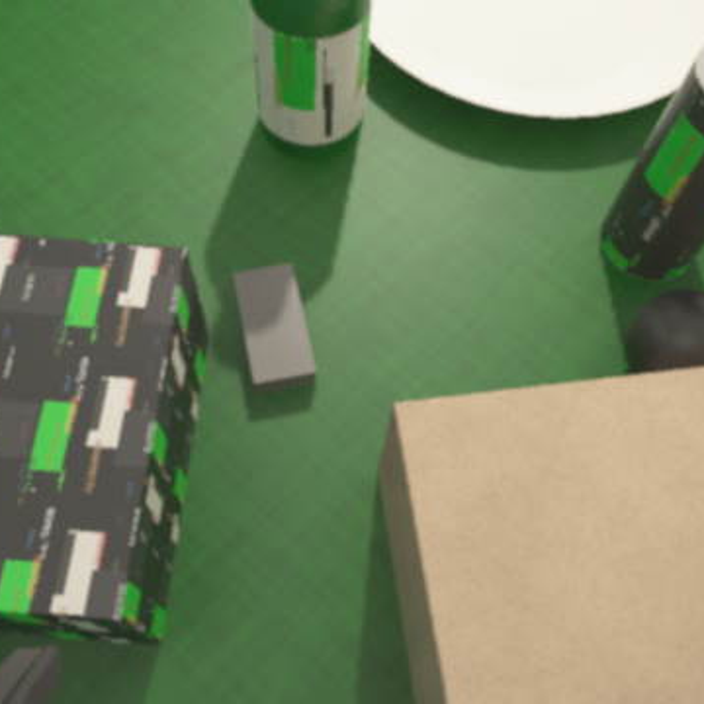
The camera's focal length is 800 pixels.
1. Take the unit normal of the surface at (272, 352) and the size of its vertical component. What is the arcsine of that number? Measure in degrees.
90
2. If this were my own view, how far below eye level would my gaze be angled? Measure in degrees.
64
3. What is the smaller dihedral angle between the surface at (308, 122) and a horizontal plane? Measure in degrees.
90
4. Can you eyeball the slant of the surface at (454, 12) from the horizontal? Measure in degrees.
0
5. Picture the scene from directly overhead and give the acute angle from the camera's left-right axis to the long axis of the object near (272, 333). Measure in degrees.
77
